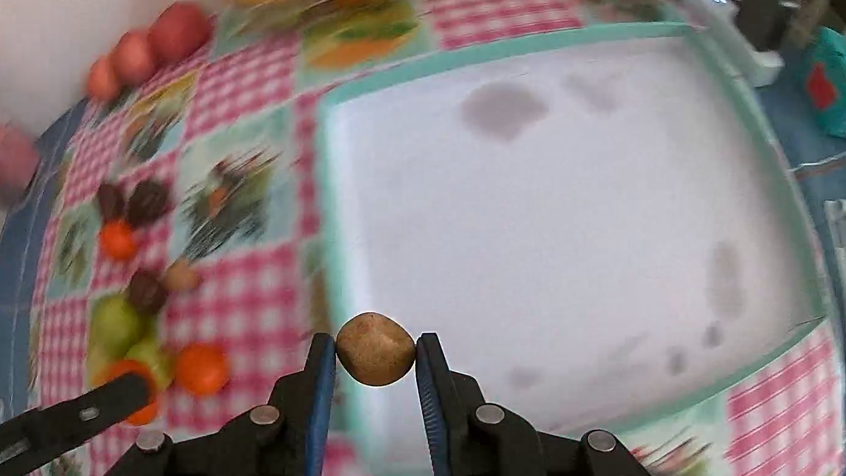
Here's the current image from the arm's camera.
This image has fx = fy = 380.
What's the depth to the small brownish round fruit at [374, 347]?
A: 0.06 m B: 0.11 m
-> B
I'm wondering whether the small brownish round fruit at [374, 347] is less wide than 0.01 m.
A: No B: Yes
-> A
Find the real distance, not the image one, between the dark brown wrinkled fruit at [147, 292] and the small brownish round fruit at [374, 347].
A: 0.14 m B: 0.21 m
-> B
